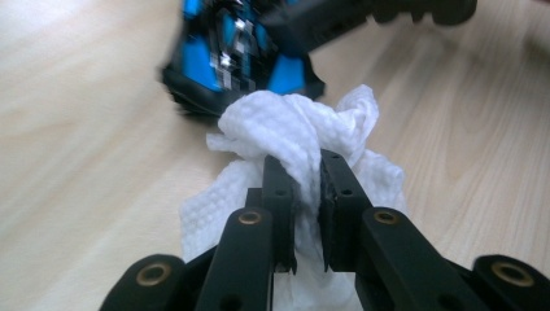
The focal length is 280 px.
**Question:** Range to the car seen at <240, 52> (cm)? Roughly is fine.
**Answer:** 12 centimetres.

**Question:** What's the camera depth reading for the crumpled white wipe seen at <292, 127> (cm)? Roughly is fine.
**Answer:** 9 centimetres.

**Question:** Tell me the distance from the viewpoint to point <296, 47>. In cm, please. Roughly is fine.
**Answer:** 12 centimetres.

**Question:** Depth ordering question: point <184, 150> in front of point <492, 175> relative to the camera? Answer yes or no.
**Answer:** Yes.

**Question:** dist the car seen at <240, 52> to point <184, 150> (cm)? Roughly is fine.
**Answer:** 5 centimetres.

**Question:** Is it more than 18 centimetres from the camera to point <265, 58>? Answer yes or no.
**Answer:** No.

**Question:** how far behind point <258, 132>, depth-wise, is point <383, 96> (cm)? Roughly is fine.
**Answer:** 8 centimetres.

